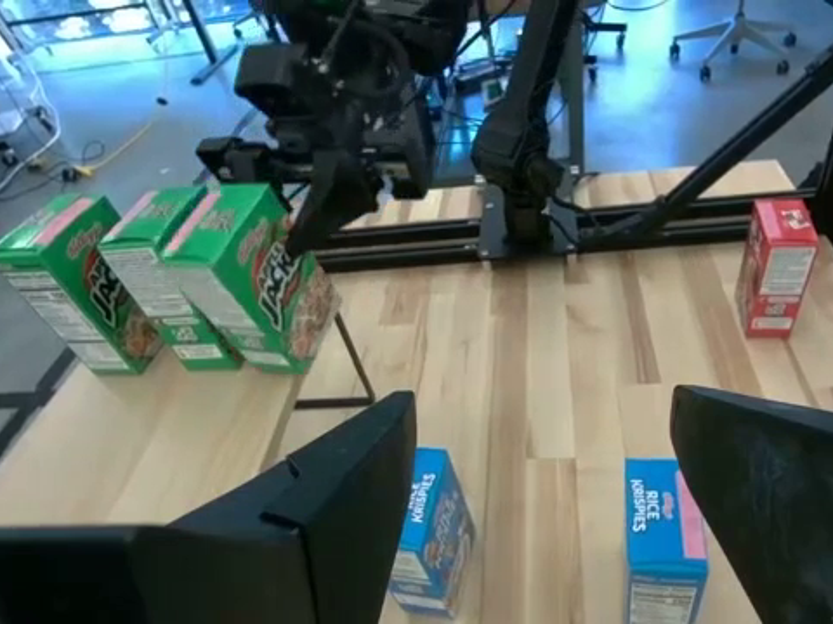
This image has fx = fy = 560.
range to the green cereal box at x=51, y=262 from gripper tips (cm): 39.2
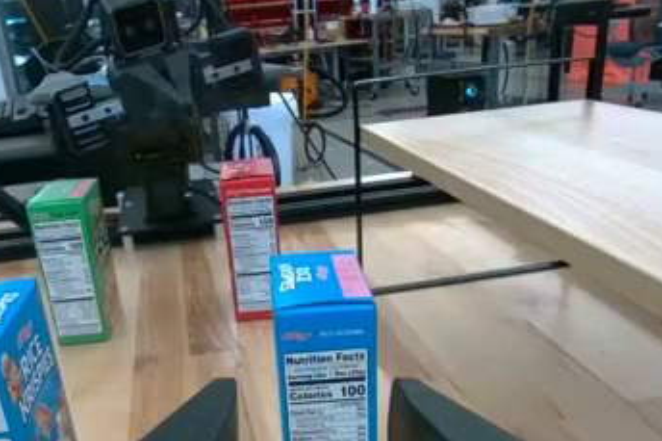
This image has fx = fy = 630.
range to the green box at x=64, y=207 from gripper tips (cm): 40.9
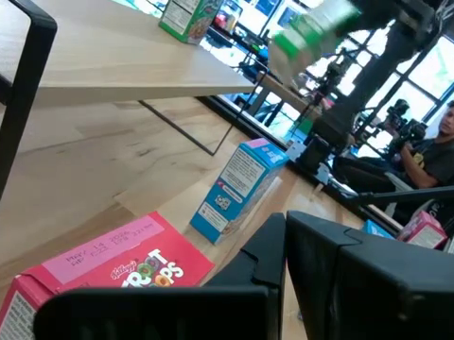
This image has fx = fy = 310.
range to the green cereal box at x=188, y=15 from gripper tips (cm): 40.6
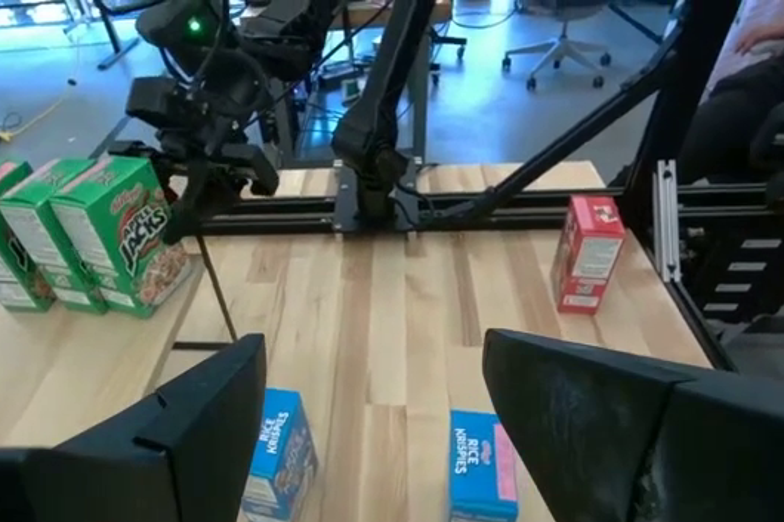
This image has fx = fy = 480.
range to the small green cardboard cereal box at x=25, y=212 from gripper tips (cm): 35.0
